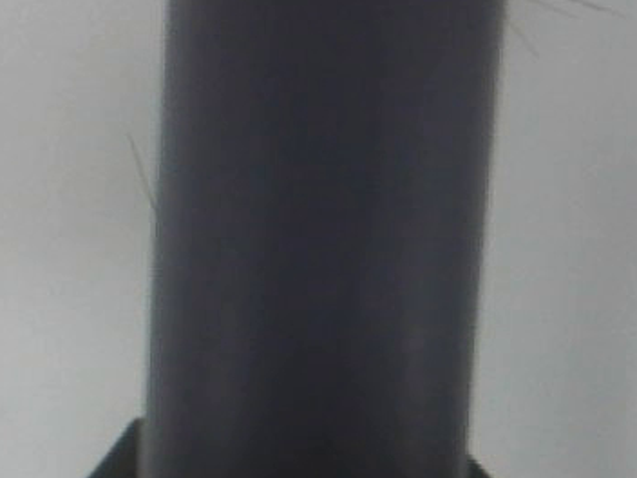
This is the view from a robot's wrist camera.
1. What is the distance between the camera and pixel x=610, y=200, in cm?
roughly 21.3 centimeters
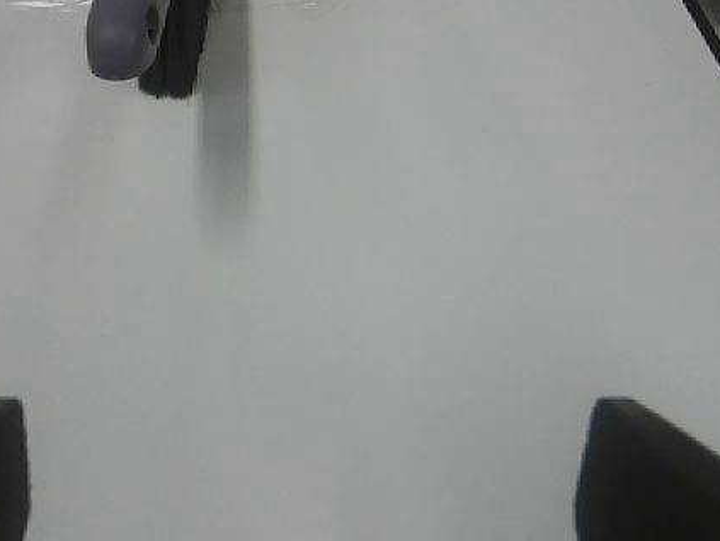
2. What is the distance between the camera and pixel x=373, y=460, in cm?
roughly 37.6 centimeters
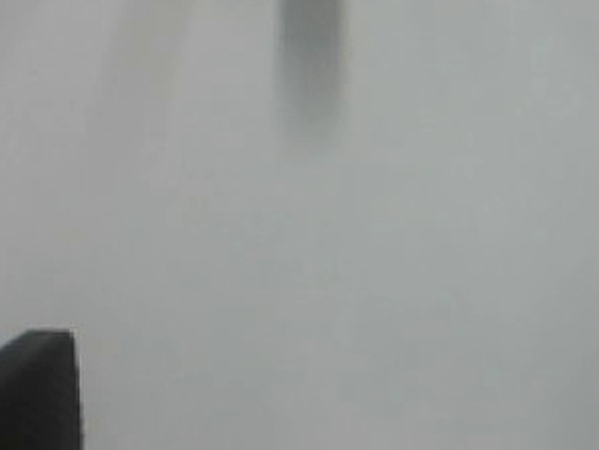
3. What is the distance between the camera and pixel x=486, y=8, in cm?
roughly 49.9 centimeters
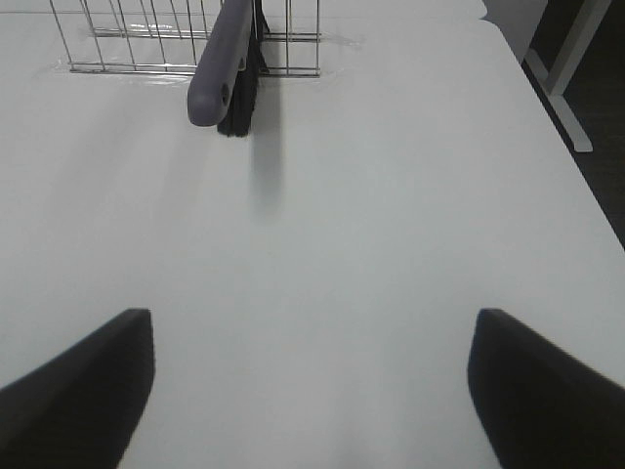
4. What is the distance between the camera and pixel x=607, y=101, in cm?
roughly 178.8 centimeters
